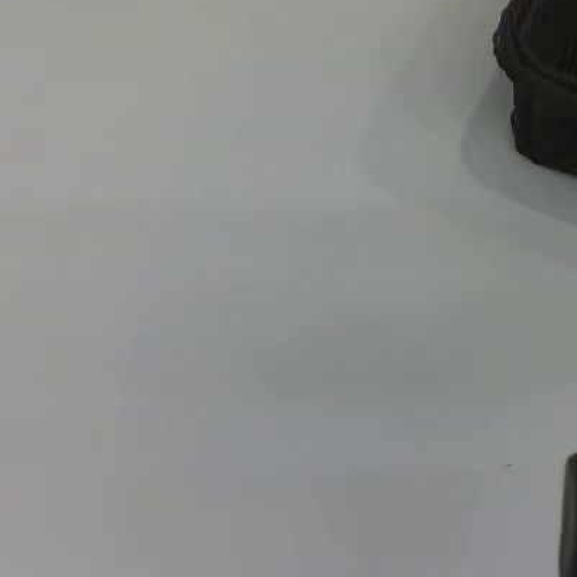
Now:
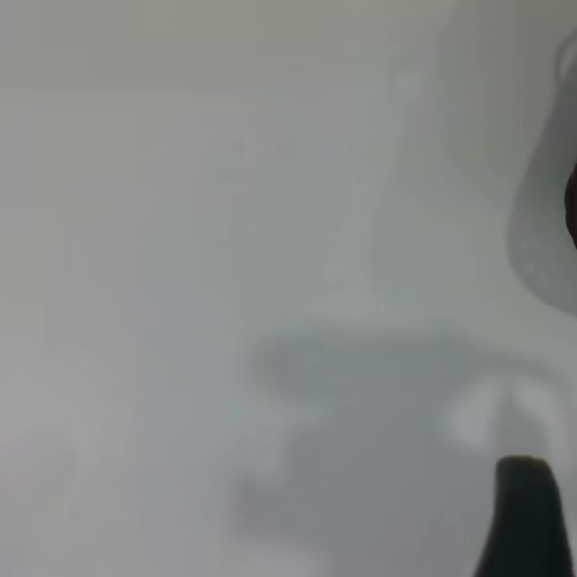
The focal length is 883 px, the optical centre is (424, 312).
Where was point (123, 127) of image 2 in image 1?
[188, 60]
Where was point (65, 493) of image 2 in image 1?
[104, 288]
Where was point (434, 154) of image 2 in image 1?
[408, 89]
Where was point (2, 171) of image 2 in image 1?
[96, 79]
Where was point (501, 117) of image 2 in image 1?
[457, 71]
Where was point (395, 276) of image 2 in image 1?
[374, 162]
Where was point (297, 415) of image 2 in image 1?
[292, 247]
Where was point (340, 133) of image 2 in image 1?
[342, 73]
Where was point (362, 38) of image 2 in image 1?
[362, 20]
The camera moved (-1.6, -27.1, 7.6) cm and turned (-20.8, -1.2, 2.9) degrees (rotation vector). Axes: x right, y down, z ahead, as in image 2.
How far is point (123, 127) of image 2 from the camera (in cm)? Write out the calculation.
Match in image 1: (188, 60)
Lens distortion: small
Without the rotation = (188, 60) rotated by (20.8, 1.2, -2.9) degrees = (140, -328)
Disparity in y = -328 - 127 = -455 px
Pixels from centre = -328 - 312 = -640 px
Depth = (focal length × move down - pixels from centre × move ahead) / disparity = (883 × (-27.1) - (-640) × 7.6) / (-455) = (-23929.3 - (-4864)) / (-455) = -19065.3 / (-455) = 41.9 cm
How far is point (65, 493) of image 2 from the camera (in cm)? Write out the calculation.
Match in image 1: (104, 288)
Lens distortion: small
Without the rotation = (104, 288) rotated by (20.8, 1.2, -2.9) degrees = (92, -32)
Disparity in y = -32 - 493 = -525 px
Pixels from centre = -32 - 312 = -344 px
Depth = (focal length × move down - pixels from centre × move ahead) / disparity = (883 × (-27.1) - (-344) × 7.6) / (-525) = (-23929.3 - (-2614.4)) / (-525) = -21314.9 / (-525) = 40.6 cm
